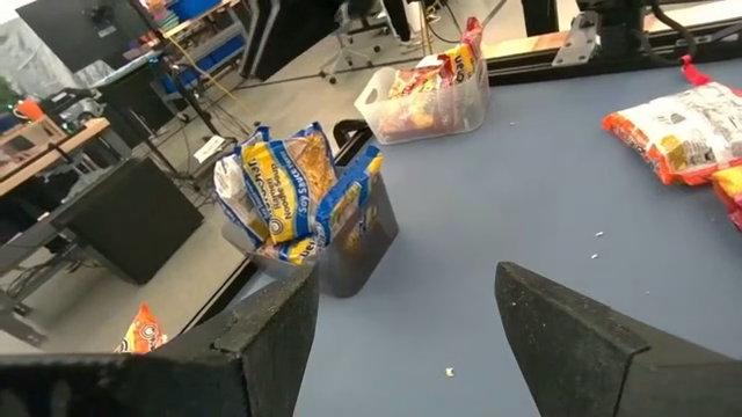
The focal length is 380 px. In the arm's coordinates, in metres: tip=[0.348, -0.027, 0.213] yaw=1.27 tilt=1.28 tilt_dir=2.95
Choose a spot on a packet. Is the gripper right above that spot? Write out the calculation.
Packet: at (681, 131)
Going straight down, the gripper lands: below the picture
Gap right in the picture ≈ 0.232 m
Gap up in the picture ≈ 0.244 m
Picture right, in the arm's axes = (cos(yaw), sin(yaw)) = (cos(1.27), sin(1.27)) = (0.296, 0.955)
Picture up, in the arm's axes = (-sin(yaw), cos(yaw)) = (-0.955, 0.296)
Move = gap right * picture right + gap up * picture up = 0.232 * (0.296, 0.955) + 0.244 * (-0.955, 0.296) = (-0.164, 0.294) m
New position = tip + move = (0.348, -0.027) + (-0.164, 0.294) = (0.184, 0.267) m
Length of the move = sqrt((-0.164)^2 + 0.294^2) = 0.337 m
Lined up (within 0.02 m)? 0.337 >= 0.02, so no
